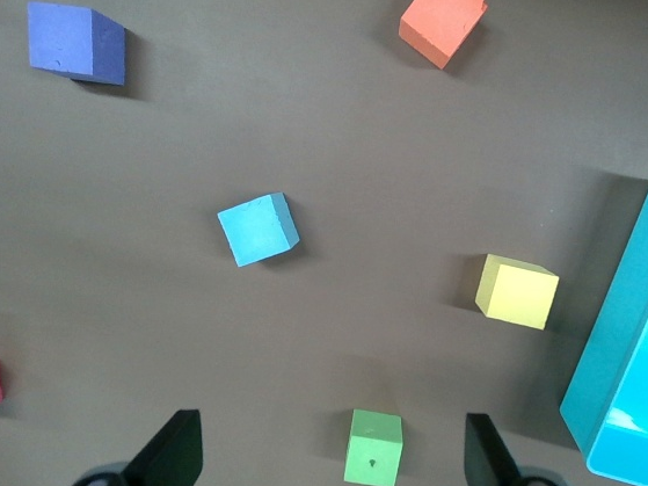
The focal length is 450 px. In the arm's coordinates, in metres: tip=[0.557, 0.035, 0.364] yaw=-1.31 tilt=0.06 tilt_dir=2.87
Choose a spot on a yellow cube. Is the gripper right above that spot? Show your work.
Yellow cube: at (517, 289)
Where the gripper would land: (364, 257)
Offset right in the image ~ 0.159 m
Offset up in the image ~ -0.024 m
Image right, in the arm's axes = (cos(yaw), sin(yaw)) = (cos(-1.31), sin(-1.31)) = (0.258, -0.966)
Image up, in the arm's axes = (-sin(yaw), cos(yaw)) = (0.966, 0.258)
Move = offset right * image right + offset up * image up = 0.159 * (0.258, -0.966) + (-0.024) * (0.966, 0.258) = (0.018, -0.160) m
Goal = tip + move = (0.557, 0.035) + (0.018, -0.160) = (0.575, -0.125) m
Length of the move = sqrt(0.018**2 + (-0.160)**2) = 0.161 m
Lined up (within 0.02 m)? 0.161 >= 0.02, so no
